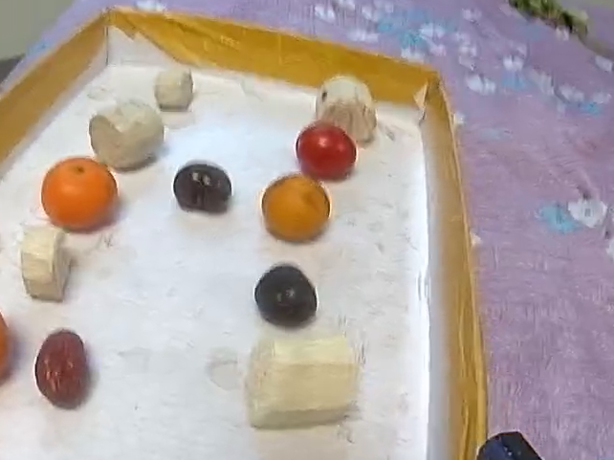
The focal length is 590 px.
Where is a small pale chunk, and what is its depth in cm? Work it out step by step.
Location: (44, 263)
Endpoints: (45, 226), (45, 300)
Size in pixels = 300 − 226 = 74 px
Physical size ≈ 3.0 cm
Depth = focal length × physical size / size in pixels = 590 × 3.0 / 74 = 23.9 cm
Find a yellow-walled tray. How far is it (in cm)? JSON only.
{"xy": [449, 219], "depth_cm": 26.4}
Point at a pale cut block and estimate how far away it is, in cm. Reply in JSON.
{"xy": [300, 380], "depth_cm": 19.2}
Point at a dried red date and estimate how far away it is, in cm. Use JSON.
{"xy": [60, 366], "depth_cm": 19.9}
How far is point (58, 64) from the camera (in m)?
0.32
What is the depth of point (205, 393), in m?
0.21
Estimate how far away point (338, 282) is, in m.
0.26
